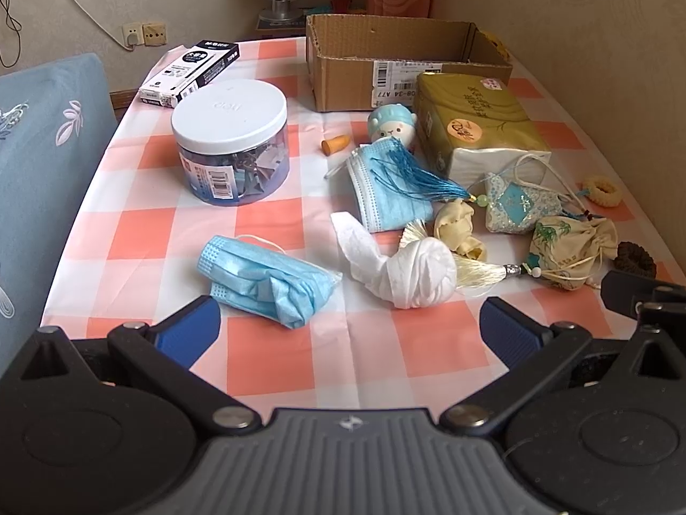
> If a robot used the blue sachet @ 515,205's position as its estimate of where the crumpled blue mask is, which way would that estimate be off in the image, left or right?
right
> Taking the top-left corner as the origin, which would have the maximum y pixel coordinate, the tissue pack or the cream drawstring pouch?
the cream drawstring pouch
> If a detector's box slid from the crumpled blue mask onto the tissue pack by mistake, did it slide left or right?
right
> Suppose the image is cut down the middle and the two halves trade places. Would the tissue pack then sit in the right-hand half?
no
